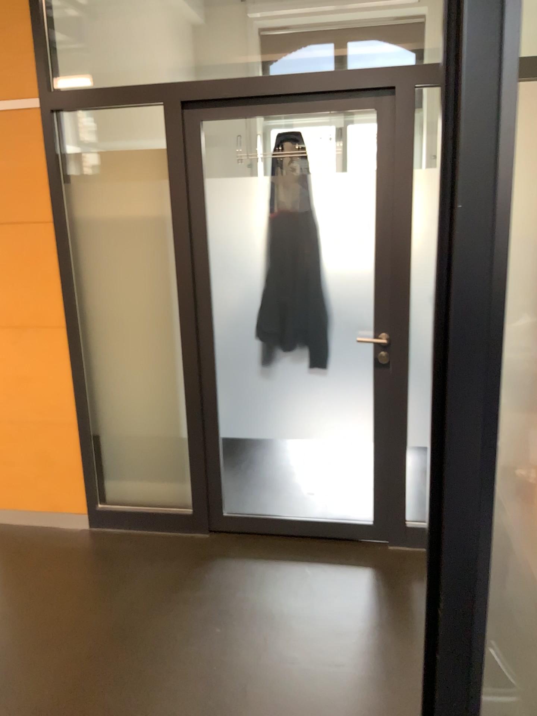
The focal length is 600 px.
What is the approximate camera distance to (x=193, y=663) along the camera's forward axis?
2.18 meters

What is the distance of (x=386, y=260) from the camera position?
2611mm

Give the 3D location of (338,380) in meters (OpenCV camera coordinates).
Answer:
(0.33, 0.14, 2.79)

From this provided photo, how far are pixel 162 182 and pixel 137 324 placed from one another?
0.70 m

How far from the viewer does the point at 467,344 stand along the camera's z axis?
30.6 inches

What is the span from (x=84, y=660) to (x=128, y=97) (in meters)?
2.30

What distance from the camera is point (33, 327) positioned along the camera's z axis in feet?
9.71

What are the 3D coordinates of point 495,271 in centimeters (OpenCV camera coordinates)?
(28, -10, 73)

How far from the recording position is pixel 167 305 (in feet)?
9.53

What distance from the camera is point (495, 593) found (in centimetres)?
88

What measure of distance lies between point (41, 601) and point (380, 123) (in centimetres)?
246

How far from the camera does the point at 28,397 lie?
3059 millimetres

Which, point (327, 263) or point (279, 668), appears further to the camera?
point (327, 263)

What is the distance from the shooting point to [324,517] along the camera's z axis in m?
3.11

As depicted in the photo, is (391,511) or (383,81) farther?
(391,511)

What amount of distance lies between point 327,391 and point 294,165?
1.04 meters

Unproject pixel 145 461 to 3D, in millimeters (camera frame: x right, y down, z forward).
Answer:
(-647, 592, 3191)

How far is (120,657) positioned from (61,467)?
45.7 inches

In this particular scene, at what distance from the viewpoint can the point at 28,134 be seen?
109 inches

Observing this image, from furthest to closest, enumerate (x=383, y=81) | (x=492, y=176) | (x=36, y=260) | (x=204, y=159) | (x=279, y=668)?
1. (x=36, y=260)
2. (x=204, y=159)
3. (x=383, y=81)
4. (x=279, y=668)
5. (x=492, y=176)

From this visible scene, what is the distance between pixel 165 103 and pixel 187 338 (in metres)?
1.04

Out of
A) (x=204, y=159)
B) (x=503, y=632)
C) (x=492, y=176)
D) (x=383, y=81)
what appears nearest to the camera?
(x=492, y=176)

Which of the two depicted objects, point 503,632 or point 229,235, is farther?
point 229,235
